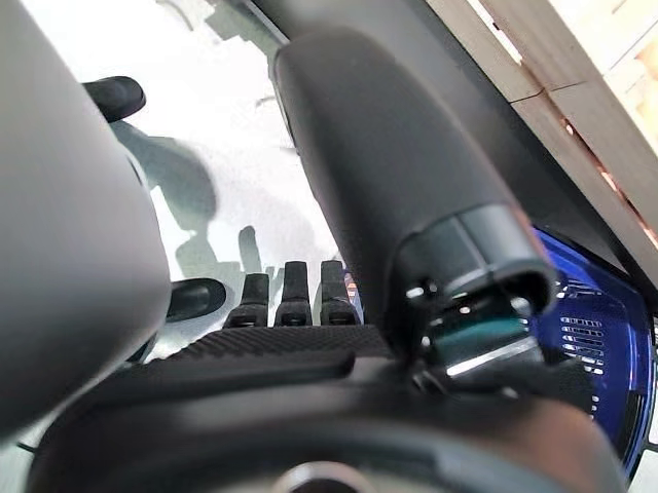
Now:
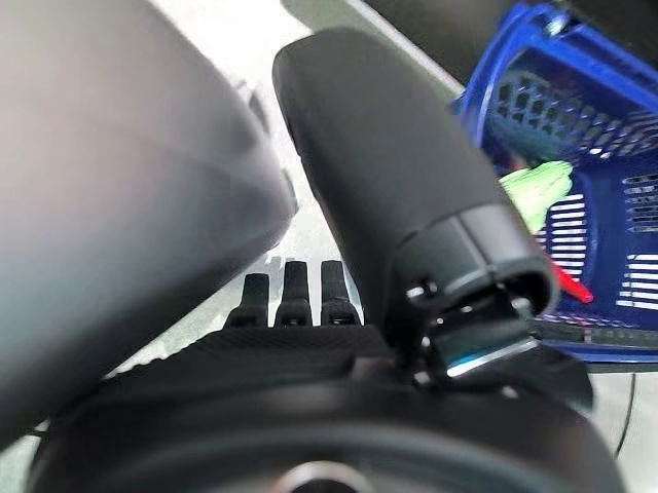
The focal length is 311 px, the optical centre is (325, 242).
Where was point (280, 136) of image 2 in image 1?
[282, 229]
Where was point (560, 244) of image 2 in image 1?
hidden
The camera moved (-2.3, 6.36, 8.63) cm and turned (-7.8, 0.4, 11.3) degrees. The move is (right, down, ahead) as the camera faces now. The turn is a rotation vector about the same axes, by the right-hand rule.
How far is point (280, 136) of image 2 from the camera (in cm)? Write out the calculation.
Same point in image 1: (282, 229)
Lens distortion: small
Corrected for the turn = (282, 229) rotated by (7.8, -0.4, -11.3) degrees = (273, 195)
Parallax in y = 195 - 136 = 59 px
Pixels from centre = 195 - 242 = -47 px
Depth = (focal length * move down - pixels from centre * move ahead) / parallax = (311 * 6.36 - (-47) * 8.63) / 59 = (1977.96 - (-405.61)) / 59 = 2383.57 / 59 = 40.4 cm
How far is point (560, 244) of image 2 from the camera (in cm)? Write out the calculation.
Same point in image 1: hidden, so can't triangulate
Estimated depth: about 41.3 cm
